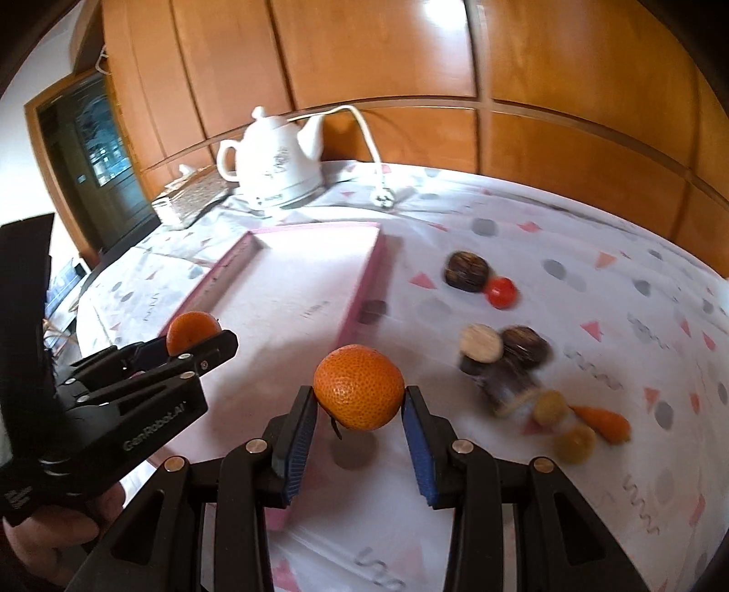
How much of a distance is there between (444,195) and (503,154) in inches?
4.97

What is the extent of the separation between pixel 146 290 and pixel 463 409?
1.590 ft

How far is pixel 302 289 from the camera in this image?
279 millimetres

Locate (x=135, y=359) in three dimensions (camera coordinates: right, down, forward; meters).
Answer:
(-0.142, 0.027, 0.137)

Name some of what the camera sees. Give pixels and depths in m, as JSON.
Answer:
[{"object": "red tomato", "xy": [500, 292], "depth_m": 0.221}, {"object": "tray", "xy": [361, 289], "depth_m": 0.238}]

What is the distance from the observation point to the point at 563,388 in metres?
0.168

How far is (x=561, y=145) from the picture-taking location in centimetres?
27.4

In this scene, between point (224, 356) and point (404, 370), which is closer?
point (224, 356)

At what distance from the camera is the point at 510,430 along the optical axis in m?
0.157

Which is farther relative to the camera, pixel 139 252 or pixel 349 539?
pixel 139 252

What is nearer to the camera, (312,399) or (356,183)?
(312,399)

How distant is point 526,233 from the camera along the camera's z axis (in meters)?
0.268

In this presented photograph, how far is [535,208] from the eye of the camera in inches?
13.08

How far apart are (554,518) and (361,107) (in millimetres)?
562

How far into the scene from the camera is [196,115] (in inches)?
22.50

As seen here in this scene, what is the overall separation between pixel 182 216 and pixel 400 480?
0.652m

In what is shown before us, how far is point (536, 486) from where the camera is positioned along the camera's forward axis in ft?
0.176

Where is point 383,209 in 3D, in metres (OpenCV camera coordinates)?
(0.038, -0.158, 0.388)
